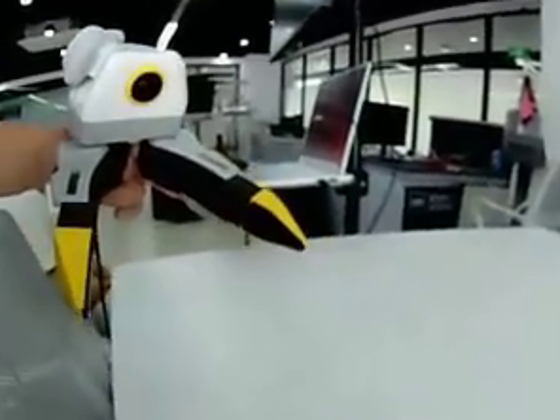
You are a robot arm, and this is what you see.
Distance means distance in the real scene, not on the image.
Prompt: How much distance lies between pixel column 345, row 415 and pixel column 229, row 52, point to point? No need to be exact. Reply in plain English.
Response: Estimated: 5.0 metres.

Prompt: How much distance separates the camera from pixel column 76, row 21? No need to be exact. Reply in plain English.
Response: I'd say 3.5 metres.

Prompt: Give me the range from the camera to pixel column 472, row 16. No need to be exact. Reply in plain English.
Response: 3.2 metres, roughly.

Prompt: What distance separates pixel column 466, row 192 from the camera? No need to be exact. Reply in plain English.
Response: Estimated at 2.2 metres.

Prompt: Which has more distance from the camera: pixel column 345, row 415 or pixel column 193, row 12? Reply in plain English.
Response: Pixel column 193, row 12 is the farther one.

